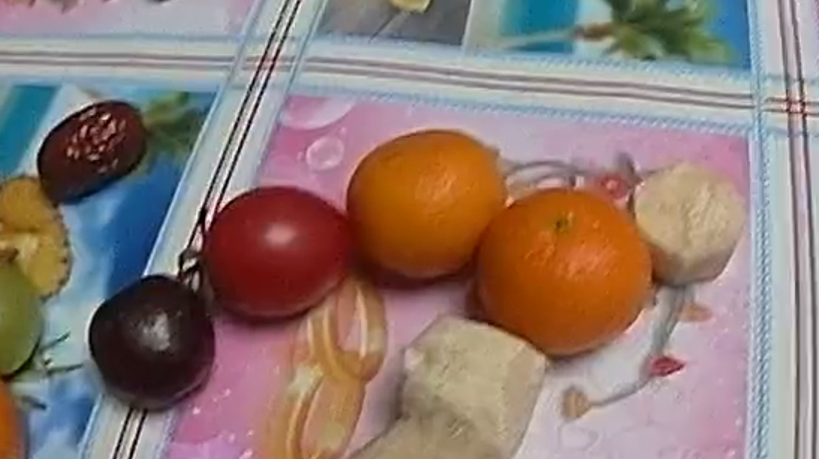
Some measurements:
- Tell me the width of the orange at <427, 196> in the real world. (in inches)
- 1.2 inches
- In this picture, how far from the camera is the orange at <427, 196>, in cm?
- 19.1 centimeters
